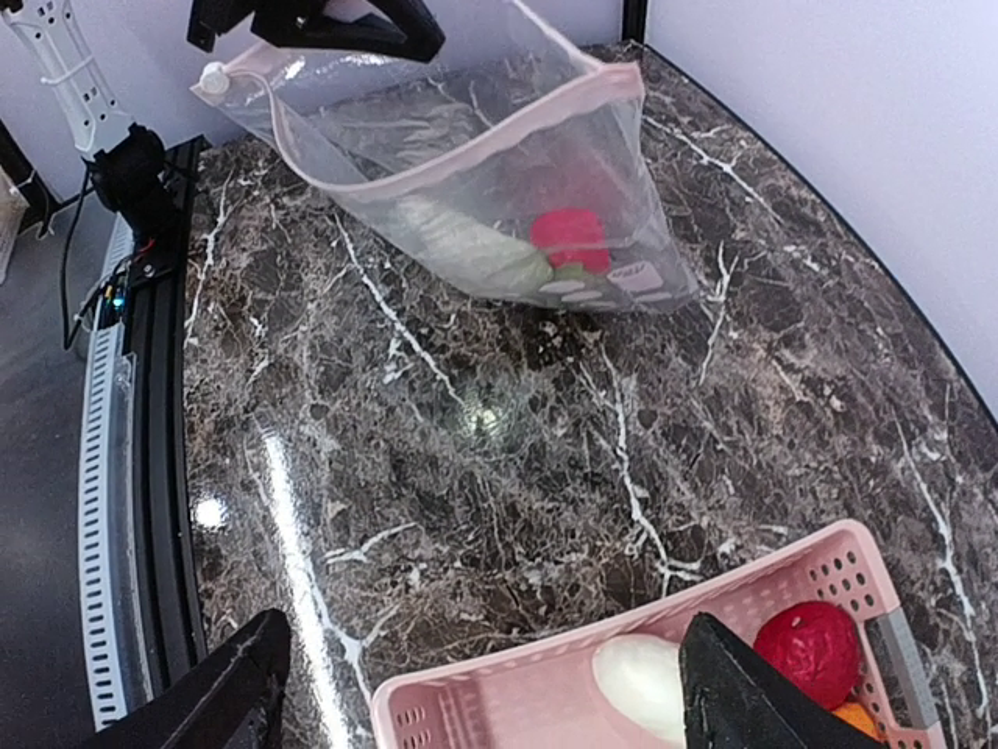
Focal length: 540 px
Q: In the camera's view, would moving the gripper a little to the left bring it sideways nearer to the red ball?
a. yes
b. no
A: b.
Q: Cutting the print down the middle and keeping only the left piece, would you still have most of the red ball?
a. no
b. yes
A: a.
